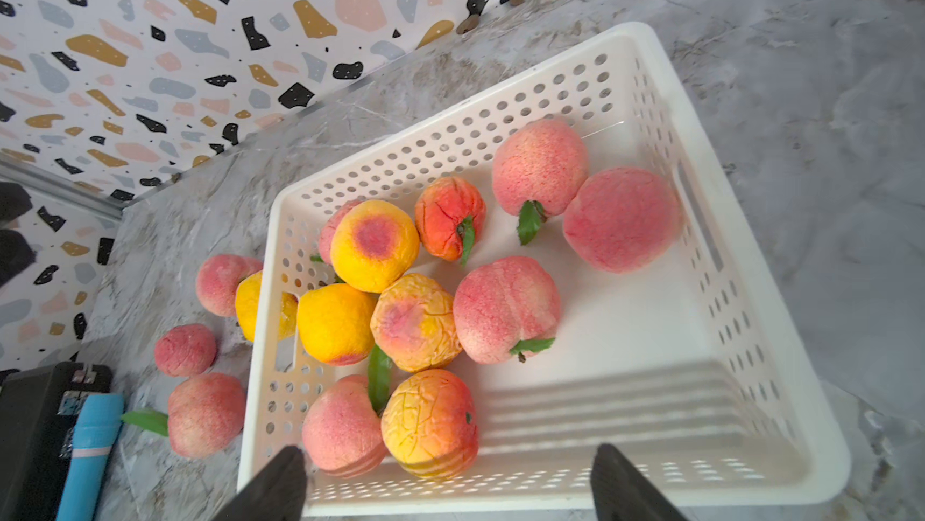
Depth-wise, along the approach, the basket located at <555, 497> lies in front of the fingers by 0.05 metres.
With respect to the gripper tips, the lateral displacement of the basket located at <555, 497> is 0.05 metres right.
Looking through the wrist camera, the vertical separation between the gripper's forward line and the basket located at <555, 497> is 0.09 metres down.
